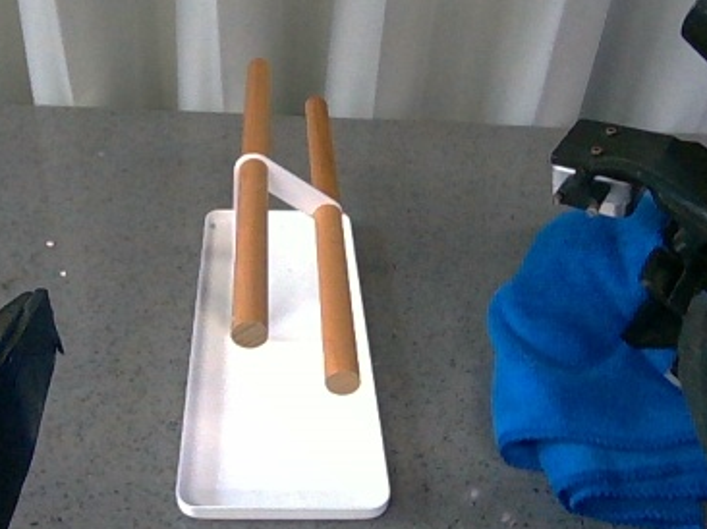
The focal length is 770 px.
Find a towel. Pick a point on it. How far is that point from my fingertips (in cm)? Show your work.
Where the fingertips would meet: at (357, 324), depth ≈ 10.2 cm
Towel: at (588, 410), depth ≈ 37.6 cm
Ahead = object depth − fingertip depth = 37.6 − 10.2 = 27.4 cm
Right of the fingertips ≈ 13.7 cm
Down from the fingertips ≈ 10.0 cm
Straight-line distance = √(ahead² + right² + down²) = √(27.4² + 13.7² + 10.0²) = 32.2 cm
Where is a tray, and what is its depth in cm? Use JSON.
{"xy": [282, 448], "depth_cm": 41.1}
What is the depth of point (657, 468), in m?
0.364
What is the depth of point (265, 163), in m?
0.399
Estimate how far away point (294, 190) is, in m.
0.408
